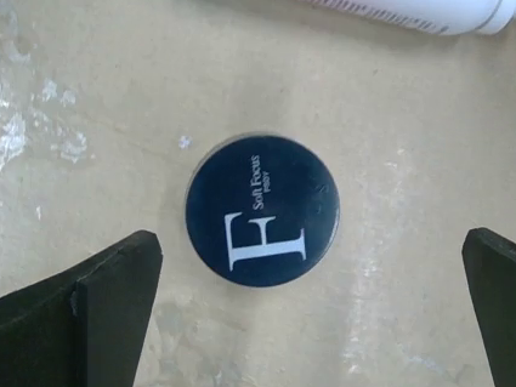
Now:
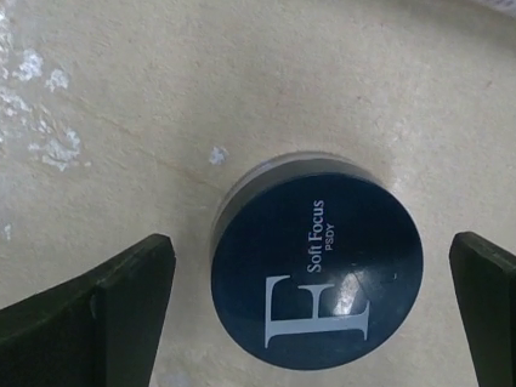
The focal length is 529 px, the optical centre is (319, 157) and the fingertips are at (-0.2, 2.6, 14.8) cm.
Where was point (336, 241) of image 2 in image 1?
[271, 184]
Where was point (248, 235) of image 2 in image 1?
[208, 185]
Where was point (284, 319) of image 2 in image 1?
[242, 246]
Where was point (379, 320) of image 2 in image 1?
[312, 244]
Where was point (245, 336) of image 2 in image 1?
[216, 263]
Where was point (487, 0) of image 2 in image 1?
[350, 8]
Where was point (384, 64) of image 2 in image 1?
[296, 65]
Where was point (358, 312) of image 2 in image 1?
[296, 238]
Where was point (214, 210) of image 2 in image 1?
[186, 182]
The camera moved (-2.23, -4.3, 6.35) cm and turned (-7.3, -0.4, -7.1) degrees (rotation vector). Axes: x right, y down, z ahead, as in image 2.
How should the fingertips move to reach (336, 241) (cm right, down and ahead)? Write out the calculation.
In image 1: (271, 184)
Lens distortion: small
Without the rotation = (271, 184) rotated by (7.3, 0.4, 7.1) degrees = (276, 111)
Shift in y = 111 - 241 = -130 px
Pixels from centre = 111 - 157 = -46 px
Depth = (focal length · move down - pixels from centre · move ahead) / shift = (529 · (-4.3) - (-46) · 6.35) / (-130) = (-2274.7 - (-292.1)) / (-130) = -1982.6 / (-130) = 15.3 cm
Right of the camera = (x - centre x) · depth / focal length = (336 - 319) · 15.3 / 529 = 0.5 cm
Down from the camera = (y - centre y) · depth / focal length = (241 - 157) · 15.3 / 529 = 2.4 cm
From the fingertips = (right, down, depth) - fingertips = (0.5, 2.4, 15.3) - (-0.2, 2.6, 14.8) = (0.7, -0.2, 0.5) cm
Is that point where the fingertips would close? yes
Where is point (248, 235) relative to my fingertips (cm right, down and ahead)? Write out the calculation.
In image 1: (208, 185)
Lens distortion: small
Without the rotation = (208, 185) rotated by (7.3, 0.4, 7.1) degrees = (213, 104)
Shift in y = 104 - 235 = -131 px
Pixels from centre = 104 - 157 = -53 px
Depth = (focal length · move down - pixels from centre · move ahead) / shift = (529 · (-4.3) - (-53) · 6.35) / (-131) = (-2274.7 - (-336.55)) / (-131) = -1938.15 / (-131) = 14.8 cm
Right of the camera = (x - centre x) · depth / focal length = (248 - 319) · 14.8 / 529 = -2.0 cm
Down from the camera = (y - centre y) · depth / focal length = (235 - 157) · 14.8 / 529 = 2.2 cm
From the fingertips = (right, down, depth) - fingertips = (-2.0, 2.2, 14.8) - (-0.2, 2.6, 14.8) = (-1.8, -0.4, 0.0) cm
Is that point where the fingertips would close? yes
